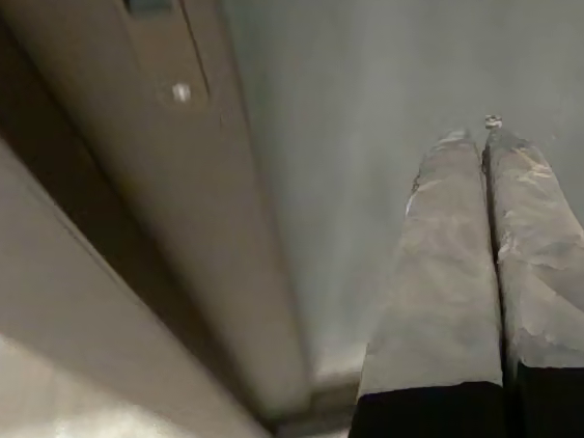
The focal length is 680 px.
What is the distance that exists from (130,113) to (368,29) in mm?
1343

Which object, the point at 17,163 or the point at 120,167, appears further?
the point at 120,167

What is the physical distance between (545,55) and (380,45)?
15.92 inches

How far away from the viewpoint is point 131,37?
11.65 inches

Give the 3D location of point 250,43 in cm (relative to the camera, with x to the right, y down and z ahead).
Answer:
(-9.0, -40.8, 159.3)

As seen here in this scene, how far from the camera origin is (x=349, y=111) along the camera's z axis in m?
1.520

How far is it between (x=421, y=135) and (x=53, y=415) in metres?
0.906

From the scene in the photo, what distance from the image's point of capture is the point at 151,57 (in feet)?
1.015

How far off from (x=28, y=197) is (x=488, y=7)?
152.2cm

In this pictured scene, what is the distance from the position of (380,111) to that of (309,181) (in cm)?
23.2

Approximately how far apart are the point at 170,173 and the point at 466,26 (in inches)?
53.55

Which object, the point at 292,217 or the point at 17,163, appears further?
the point at 292,217

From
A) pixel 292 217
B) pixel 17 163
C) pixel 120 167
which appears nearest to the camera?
pixel 17 163

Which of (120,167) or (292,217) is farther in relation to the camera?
(292,217)

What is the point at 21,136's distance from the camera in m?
0.281

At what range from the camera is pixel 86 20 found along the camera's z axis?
28.2 centimetres

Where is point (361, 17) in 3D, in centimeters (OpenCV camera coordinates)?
(17.0, -48.8, 161.2)

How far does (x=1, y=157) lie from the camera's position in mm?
273

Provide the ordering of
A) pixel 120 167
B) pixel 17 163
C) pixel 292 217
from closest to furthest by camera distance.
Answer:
pixel 17 163, pixel 120 167, pixel 292 217

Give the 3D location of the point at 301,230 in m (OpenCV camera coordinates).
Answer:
(0.025, 0.023, 1.429)

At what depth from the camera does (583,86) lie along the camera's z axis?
1.518 metres

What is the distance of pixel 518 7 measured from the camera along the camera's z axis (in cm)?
160.4

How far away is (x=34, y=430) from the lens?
1334 mm
